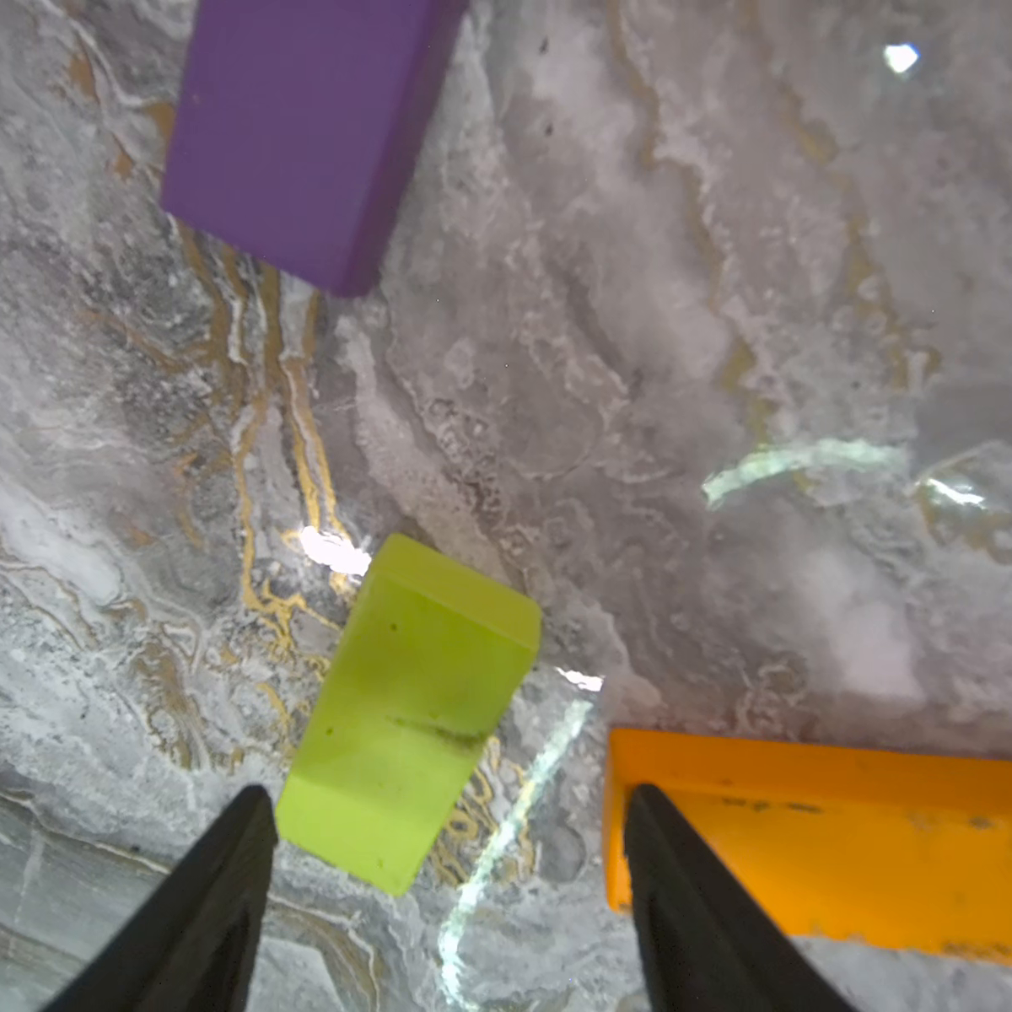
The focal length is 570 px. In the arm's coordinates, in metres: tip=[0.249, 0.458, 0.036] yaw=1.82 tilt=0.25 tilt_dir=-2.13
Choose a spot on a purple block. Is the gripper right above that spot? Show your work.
Purple block: pixel (297, 131)
Spot straight below the gripper: (452, 790)
Offset right in the picture: about -0.021 m
Offset up in the picture: about 0.097 m
Picture right, in the arm's axes = (cos(yaw), sin(yaw)) = (cos(1.82), sin(1.82)) = (-0.247, 0.969)
Picture up, in the arm's axes = (-sin(yaw), cos(yaw)) = (-0.969, -0.247)
Move = offset right * picture right + offset up * picture up = -0.021 * (-0.247, 0.969) + 0.097 * (-0.969, -0.247) = (-0.089, -0.044) m
New position = tip + move = (0.249, 0.458) + (-0.089, -0.044) = (0.160, 0.414) m
Distance to move = sqrt((-0.089)^2 + (-0.044)^2) = 0.099 m
Lined up (within 0.02 m)? 0.099 >= 0.02, so no
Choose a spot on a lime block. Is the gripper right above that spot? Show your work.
Lime block: pixel (413, 711)
Spot straight below the gripper: (452, 790)
Offset right in the picture: about -0.007 m
Offset up in the picture: about 0.015 m
Picture right, in the arm's axes = (cos(yaw), sin(yaw)) = (cos(1.82), sin(1.82)) = (-0.247, 0.969)
Picture up, in the arm's axes = (-sin(yaw), cos(yaw)) = (-0.969, -0.247)
Move = offset right * picture right + offset up * picture up = -0.007 * (-0.247, 0.969) + 0.015 * (-0.969, -0.247) = (-0.013, -0.010) m
New position = tip + move = (0.249, 0.458) + (-0.013, -0.010) = (0.236, 0.448) m
Distance to move = sqrt((-0.013)^2 + (-0.010)^2) = 0.016 m
Lined up (within 0.02 m)? 0.016 < 0.02, so yes
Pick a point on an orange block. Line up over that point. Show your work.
Orange block: pixel (901, 859)
Spot straight below the gripper: (452, 790)
Offset right in the picture: about 0.073 m
Offset up in the picture: about -0.002 m
Picture right, in the arm's axes = (cos(yaw), sin(yaw)) = (cos(1.82), sin(1.82)) = (-0.247, 0.969)
Picture up, in the arm's axes = (-sin(yaw), cos(yaw)) = (-0.969, -0.247)
Move = offset right * picture right + offset up * picture up = 0.073 * (-0.247, 0.969) + (-0.002) * (-0.969, -0.247) = (-0.016, 0.071) m
New position = tip + move = (0.249, 0.458) + (-0.016, 0.071) = (0.233, 0.529) m
Distance to move = sqrt((-0.016)^2 + 0.071^2) = 0.073 m
Lined up before moving (within 0.02 m)? 0.073 >= 0.02, so no
